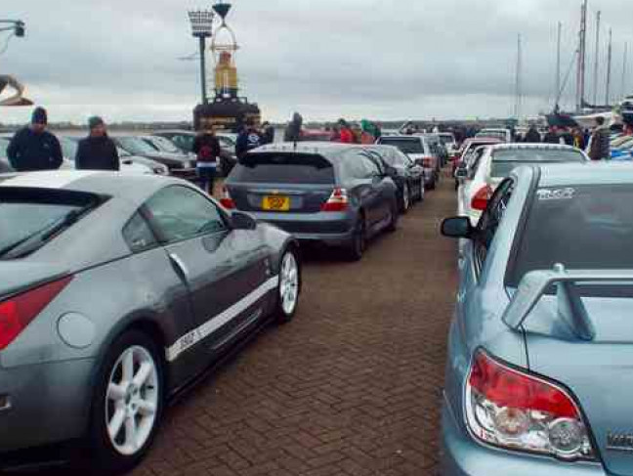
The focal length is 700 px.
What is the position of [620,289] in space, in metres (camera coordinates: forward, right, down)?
(2.27, 1.01, 0.17)

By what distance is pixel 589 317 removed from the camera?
2086 mm

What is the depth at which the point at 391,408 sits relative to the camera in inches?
169

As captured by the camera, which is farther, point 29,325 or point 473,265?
point 473,265

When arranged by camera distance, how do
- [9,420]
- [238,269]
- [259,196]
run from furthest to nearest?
[259,196], [238,269], [9,420]

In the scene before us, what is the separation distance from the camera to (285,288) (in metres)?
6.21

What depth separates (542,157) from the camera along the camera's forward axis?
9078mm

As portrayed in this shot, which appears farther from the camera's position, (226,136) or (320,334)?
(226,136)

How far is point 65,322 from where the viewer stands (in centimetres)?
315

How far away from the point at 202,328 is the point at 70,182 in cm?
113

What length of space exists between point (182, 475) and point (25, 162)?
260 inches

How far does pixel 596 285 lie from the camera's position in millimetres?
2293

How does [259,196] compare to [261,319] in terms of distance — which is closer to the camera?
[261,319]

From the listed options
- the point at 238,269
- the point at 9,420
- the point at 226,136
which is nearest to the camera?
the point at 9,420

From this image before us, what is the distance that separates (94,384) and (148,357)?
1.81ft

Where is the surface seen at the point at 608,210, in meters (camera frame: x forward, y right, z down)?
(2.99, 1.27, -0.12)

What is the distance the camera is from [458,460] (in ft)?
7.12

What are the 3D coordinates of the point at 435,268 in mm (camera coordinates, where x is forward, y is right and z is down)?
(8934, 1524, 389)

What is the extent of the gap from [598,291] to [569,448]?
1.78ft

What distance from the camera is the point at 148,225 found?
4152mm

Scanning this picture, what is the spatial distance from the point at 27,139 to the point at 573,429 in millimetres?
8538

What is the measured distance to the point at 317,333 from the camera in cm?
597

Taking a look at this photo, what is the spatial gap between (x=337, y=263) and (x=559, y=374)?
739 cm
